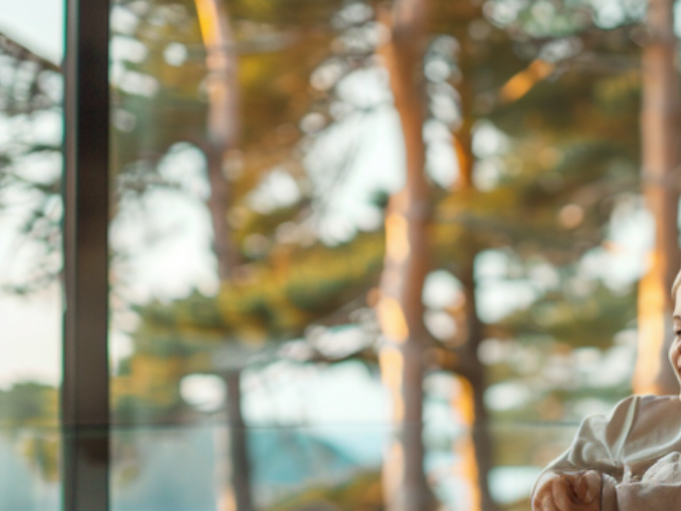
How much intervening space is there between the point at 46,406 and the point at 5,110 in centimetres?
86

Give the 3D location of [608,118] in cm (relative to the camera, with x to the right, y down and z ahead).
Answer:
(230, -118, 1139)

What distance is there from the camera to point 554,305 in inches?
447

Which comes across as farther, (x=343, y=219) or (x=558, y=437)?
(x=343, y=219)

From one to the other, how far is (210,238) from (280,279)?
2.15 feet

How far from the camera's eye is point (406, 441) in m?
10.3

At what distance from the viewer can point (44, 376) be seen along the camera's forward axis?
137 inches

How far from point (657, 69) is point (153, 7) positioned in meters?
4.11

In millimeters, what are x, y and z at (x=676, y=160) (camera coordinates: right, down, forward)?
(2817, -797, 11066)

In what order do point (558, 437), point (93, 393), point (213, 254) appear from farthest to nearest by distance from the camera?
1. point (213, 254)
2. point (558, 437)
3. point (93, 393)

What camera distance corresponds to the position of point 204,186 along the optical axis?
34.6 feet

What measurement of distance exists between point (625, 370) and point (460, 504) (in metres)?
2.03

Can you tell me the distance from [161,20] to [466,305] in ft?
10.9

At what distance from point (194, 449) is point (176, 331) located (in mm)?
3950

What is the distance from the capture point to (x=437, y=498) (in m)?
10.2

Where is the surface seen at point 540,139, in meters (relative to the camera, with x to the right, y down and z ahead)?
(1.72, -0.99, 11.43)

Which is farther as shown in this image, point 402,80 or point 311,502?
point 402,80

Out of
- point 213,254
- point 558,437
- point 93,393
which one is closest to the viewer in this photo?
point 93,393

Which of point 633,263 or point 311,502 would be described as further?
point 633,263

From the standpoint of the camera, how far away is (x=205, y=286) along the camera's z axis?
1022 cm

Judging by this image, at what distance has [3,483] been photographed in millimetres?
3487

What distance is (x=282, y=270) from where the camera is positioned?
10.8 meters

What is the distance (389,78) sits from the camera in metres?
11.1
